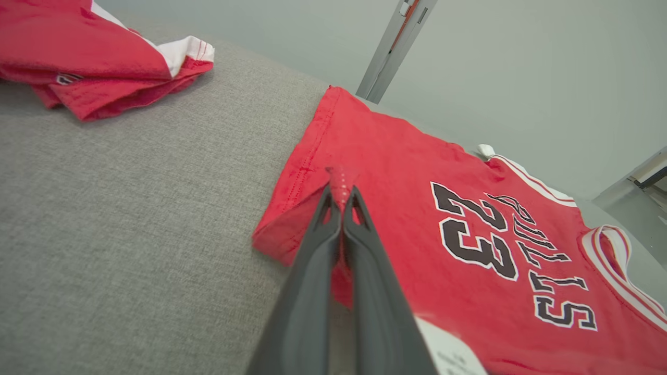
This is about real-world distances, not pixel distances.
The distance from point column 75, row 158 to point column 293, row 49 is 59.3 centimetres.
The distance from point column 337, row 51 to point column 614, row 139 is 91.9 centimetres.
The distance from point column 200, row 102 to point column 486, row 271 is 28.5 centimetres.
